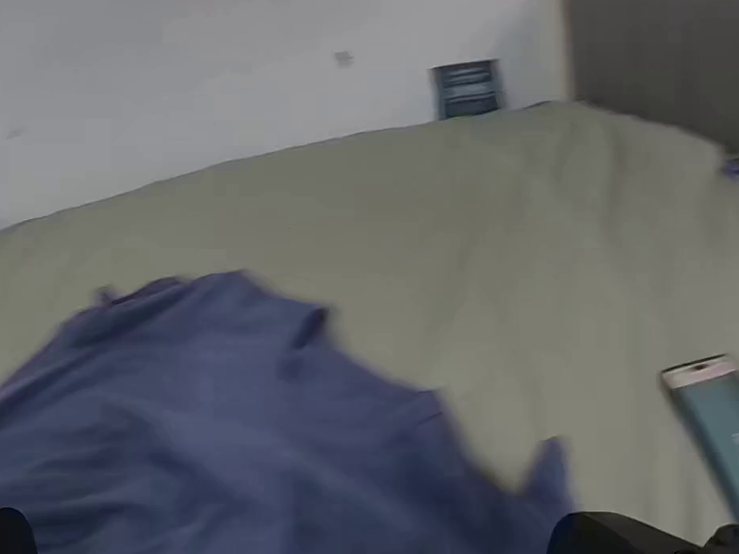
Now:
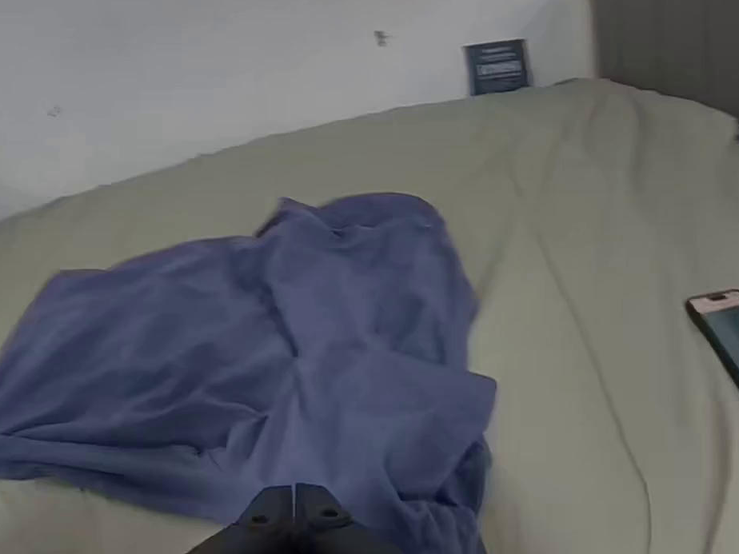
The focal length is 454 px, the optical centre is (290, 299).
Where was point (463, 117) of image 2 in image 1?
[427, 145]
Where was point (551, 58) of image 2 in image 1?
[524, 80]
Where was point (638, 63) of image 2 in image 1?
[616, 86]
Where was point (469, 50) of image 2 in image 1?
[436, 72]
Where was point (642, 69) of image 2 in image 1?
[620, 92]
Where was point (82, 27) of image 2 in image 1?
[42, 48]
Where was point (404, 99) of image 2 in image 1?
[370, 123]
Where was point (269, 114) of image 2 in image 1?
[231, 139]
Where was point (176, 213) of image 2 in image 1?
[124, 249]
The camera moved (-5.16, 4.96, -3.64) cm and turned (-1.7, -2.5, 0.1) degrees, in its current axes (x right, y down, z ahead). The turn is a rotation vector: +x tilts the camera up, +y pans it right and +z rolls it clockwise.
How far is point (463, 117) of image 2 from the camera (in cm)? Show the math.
In image 1: (427, 145)
Lens distortion: too large to triangulate
Depth: about 86.7 cm
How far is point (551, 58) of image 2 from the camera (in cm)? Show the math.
In image 1: (524, 80)
Lens distortion: too large to triangulate
Depth: about 102.3 cm
